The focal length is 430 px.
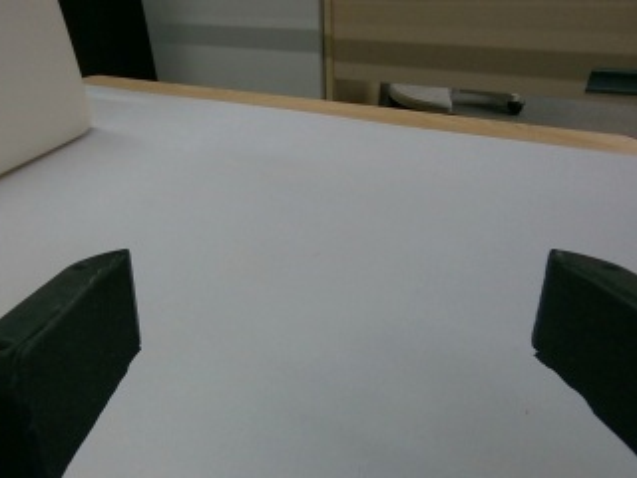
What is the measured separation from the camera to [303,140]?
0.422 meters

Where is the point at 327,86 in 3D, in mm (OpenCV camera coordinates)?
(30, -547, 1554)

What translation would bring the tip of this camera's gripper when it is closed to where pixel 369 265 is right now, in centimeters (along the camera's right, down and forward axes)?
(2.8, 1.0, 15.6)

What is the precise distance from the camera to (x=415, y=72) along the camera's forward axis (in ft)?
4.668

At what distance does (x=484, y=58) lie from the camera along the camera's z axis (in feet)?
4.289

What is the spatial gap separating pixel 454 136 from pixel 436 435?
305 millimetres

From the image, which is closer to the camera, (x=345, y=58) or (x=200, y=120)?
(x=200, y=120)

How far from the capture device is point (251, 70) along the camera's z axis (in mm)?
1619

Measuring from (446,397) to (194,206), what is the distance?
228 mm

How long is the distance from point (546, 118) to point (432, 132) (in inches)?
67.63

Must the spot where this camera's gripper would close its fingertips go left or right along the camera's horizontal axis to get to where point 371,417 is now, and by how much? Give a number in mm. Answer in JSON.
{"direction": "right", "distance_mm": 20}

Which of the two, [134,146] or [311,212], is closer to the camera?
[311,212]

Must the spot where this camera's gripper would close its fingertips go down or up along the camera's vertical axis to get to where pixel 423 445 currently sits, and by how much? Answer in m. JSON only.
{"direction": "down", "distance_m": 0.078}

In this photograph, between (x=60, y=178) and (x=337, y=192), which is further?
(x=60, y=178)

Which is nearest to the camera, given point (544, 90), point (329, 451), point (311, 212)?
point (329, 451)

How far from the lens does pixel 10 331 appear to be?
61mm

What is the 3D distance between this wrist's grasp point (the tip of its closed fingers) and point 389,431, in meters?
0.106

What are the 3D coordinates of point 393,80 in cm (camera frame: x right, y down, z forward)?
(24.9, -53.2, 146.6)

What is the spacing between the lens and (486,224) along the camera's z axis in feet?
0.986

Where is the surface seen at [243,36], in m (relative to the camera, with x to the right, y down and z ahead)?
(-0.272, -0.733, 1.550)

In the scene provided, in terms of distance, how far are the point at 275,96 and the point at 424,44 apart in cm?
94.7

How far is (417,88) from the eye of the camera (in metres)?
2.014

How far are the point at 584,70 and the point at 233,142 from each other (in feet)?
3.895

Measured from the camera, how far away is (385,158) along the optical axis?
38.4cm

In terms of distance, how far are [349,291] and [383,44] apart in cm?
134.5

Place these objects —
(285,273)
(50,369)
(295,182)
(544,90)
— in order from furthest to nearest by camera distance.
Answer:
1. (544,90)
2. (295,182)
3. (285,273)
4. (50,369)

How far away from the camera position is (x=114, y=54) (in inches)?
53.21
